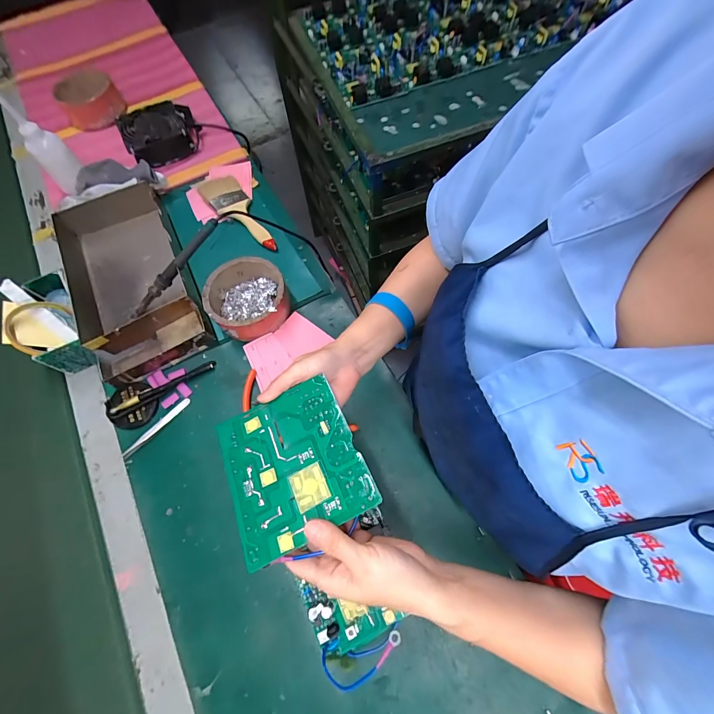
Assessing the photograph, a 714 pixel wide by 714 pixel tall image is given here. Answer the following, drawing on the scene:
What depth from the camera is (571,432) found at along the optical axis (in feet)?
0.651

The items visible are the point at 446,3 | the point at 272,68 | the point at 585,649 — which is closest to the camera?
the point at 585,649

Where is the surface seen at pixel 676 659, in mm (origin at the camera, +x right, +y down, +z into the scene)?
(180, 171, 191)

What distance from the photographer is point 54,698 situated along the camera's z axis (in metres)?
0.379

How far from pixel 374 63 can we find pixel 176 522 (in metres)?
0.895

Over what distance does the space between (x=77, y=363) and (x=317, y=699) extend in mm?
542

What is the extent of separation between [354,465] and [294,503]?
5.8cm

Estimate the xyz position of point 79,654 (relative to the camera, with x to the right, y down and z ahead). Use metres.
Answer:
(-0.328, 0.351, 0.399)

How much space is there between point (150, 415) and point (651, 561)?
55.8cm

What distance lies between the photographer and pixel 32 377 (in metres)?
0.477

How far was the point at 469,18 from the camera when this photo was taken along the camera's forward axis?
753 mm

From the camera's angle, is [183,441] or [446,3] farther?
[446,3]

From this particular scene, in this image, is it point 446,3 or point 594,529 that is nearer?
point 594,529

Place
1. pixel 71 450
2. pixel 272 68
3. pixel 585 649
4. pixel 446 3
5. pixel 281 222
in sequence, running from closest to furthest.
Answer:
pixel 585 649 → pixel 71 450 → pixel 281 222 → pixel 446 3 → pixel 272 68

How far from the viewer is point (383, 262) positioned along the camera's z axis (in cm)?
91.5

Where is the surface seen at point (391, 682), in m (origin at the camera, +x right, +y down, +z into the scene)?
(0.038, 0.355, 0.369)

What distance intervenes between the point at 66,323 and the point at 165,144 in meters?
0.406

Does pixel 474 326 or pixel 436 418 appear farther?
pixel 436 418

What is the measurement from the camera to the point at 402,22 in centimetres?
76.1

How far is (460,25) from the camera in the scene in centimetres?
73.5

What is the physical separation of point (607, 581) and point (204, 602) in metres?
0.424

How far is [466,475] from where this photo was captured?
10.86 inches

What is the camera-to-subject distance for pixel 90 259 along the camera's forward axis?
58.9 cm
